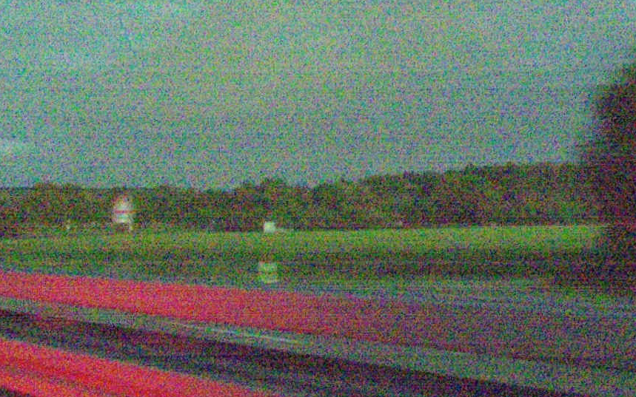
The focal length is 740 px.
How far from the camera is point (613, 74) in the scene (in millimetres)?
20149

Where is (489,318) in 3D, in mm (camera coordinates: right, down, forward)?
(3747, 2552, 16086)

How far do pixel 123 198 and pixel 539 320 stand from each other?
15.9 m

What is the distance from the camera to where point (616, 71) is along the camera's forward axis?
19685mm

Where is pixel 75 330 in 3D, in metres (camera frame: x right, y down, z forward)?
(-4.28, 2.28, 12.97)

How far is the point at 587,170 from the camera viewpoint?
71.2 ft

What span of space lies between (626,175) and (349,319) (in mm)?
8179

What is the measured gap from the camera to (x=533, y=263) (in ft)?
93.9

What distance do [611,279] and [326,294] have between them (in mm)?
7946

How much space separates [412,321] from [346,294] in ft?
11.6

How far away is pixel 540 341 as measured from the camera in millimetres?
12814

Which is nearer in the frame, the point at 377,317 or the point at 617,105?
the point at 377,317

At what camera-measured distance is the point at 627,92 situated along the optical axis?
63.9ft

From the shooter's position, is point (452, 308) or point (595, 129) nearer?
point (452, 308)

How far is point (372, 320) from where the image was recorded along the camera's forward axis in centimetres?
1651

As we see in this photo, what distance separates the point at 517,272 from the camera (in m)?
27.5

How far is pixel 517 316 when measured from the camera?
15833mm

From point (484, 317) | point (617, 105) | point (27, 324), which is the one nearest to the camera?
point (27, 324)

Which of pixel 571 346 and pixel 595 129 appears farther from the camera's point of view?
pixel 595 129

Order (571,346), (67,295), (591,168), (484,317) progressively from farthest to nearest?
(67,295), (591,168), (484,317), (571,346)

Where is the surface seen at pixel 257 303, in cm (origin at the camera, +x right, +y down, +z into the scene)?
(-168, 281, 2026)

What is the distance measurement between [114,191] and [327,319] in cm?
1243

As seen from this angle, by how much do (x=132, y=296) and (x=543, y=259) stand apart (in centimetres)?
1581
